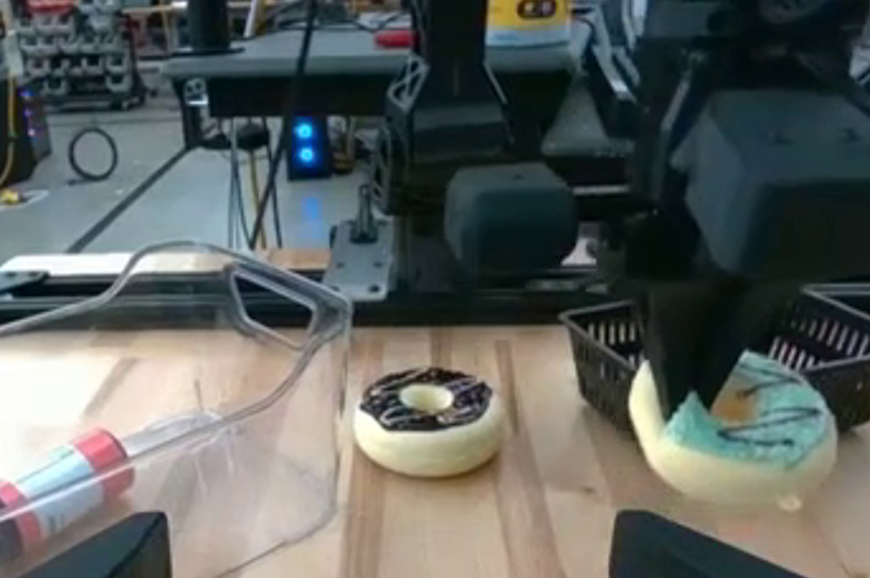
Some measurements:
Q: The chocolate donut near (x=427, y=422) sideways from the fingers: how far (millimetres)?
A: Around 45 millimetres to the right.
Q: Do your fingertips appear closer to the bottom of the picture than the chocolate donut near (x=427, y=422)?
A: Yes.
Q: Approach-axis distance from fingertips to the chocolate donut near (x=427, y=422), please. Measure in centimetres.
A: Something like 30.3 centimetres.
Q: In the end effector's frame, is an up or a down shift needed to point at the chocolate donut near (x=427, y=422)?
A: Go down.
